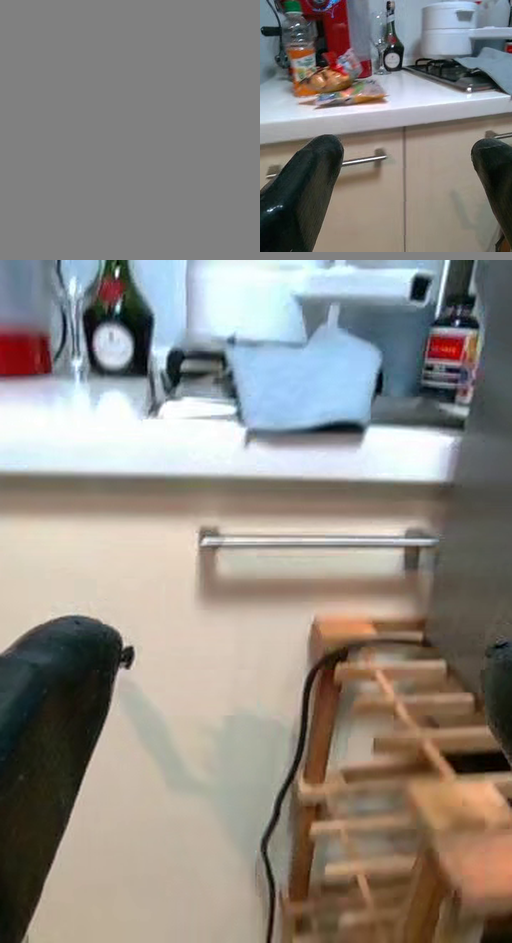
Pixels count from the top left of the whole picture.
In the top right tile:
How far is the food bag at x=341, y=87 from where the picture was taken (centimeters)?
35.3 cm or so.

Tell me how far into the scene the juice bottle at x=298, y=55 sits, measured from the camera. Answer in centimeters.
It's roughly 40.6 cm from the lens.

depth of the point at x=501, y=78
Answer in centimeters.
Depth: 43.3 cm.

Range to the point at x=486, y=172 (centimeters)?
About 8.7 cm.

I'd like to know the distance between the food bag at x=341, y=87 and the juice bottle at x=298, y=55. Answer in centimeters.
I get 12.7 cm.

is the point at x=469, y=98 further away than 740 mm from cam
no

